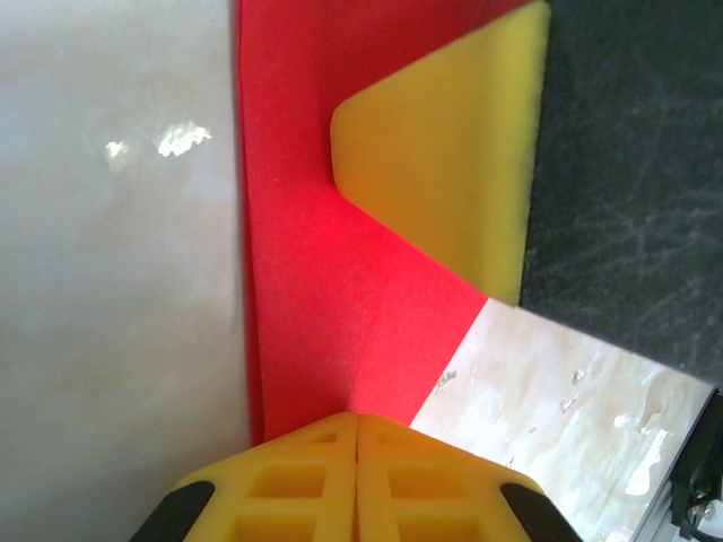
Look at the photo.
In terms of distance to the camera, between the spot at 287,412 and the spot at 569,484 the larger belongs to the spot at 569,484.
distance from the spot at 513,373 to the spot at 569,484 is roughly 8 centimeters
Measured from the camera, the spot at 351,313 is 9 centimeters away.
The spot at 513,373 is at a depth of 13 centimeters.
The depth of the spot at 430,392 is 11 centimeters.
